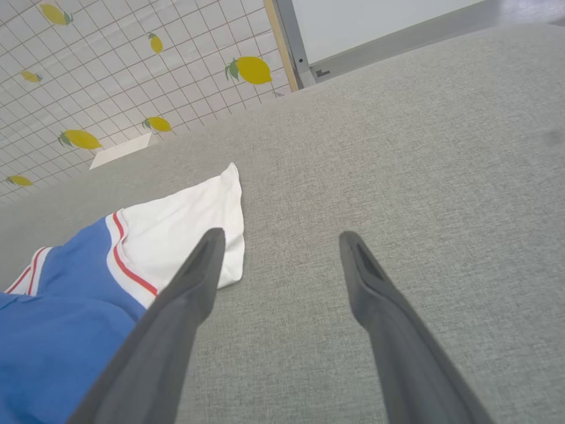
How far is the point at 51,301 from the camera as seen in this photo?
231mm

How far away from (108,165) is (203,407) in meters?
0.354

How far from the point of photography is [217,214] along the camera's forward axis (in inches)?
9.77

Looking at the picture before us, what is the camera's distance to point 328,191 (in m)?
0.233

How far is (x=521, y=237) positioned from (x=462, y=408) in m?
0.165

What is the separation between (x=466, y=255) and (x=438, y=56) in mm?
251

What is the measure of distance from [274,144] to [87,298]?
215 millimetres

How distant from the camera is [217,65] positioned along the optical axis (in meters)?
0.773

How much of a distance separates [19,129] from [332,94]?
1.014m

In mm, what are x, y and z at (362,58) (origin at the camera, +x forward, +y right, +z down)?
(977, 271, -518)

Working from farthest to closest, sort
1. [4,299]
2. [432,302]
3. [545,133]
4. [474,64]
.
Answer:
[474,64] > [4,299] > [545,133] > [432,302]

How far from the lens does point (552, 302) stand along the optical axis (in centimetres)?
15.1

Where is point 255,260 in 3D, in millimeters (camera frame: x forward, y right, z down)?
(212, -19, 35)

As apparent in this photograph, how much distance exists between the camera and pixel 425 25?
0.923 m

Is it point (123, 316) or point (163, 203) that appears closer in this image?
point (123, 316)

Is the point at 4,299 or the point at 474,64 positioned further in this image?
the point at 474,64

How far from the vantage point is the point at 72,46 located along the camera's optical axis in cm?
69.0

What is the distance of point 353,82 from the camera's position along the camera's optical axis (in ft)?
1.106

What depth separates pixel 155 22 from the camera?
0.678 m

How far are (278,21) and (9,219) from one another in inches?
27.44

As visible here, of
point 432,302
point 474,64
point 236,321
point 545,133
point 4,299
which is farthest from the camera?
point 474,64

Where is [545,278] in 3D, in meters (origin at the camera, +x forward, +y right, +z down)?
(0.158, 0.144, 0.036)
